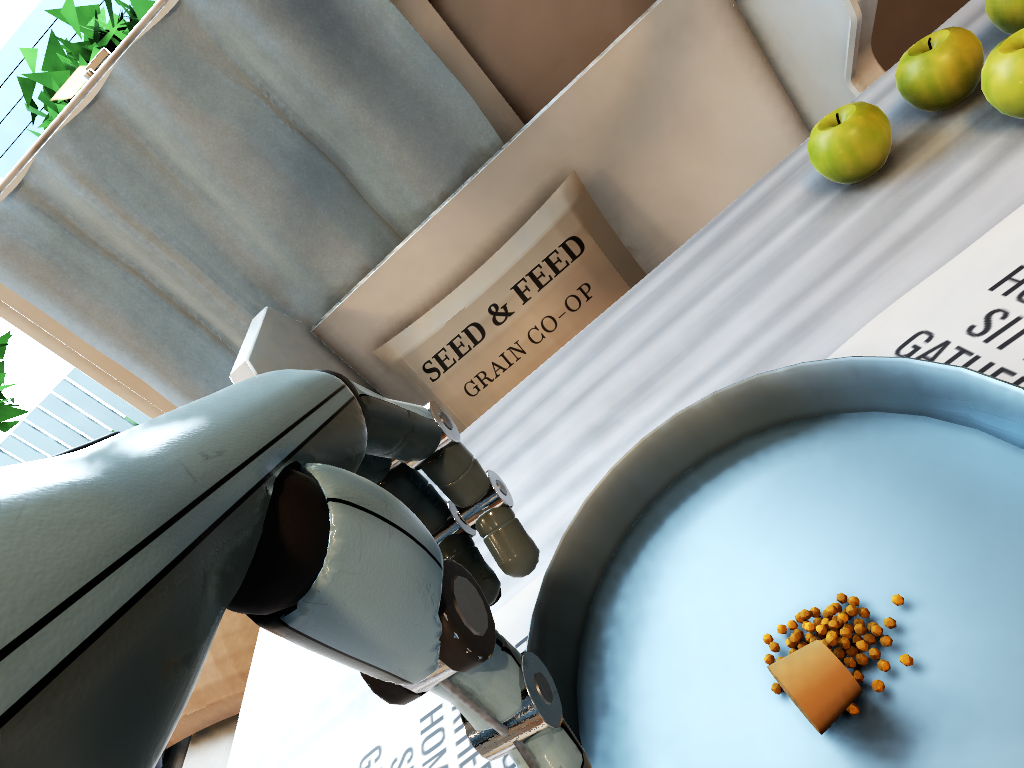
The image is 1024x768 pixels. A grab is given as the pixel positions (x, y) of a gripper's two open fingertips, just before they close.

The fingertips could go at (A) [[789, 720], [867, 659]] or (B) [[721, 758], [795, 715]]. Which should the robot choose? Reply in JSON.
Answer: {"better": "A", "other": "finger_hits_object"}

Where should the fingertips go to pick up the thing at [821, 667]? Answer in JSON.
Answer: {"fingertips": [[788, 720], [868, 659]]}

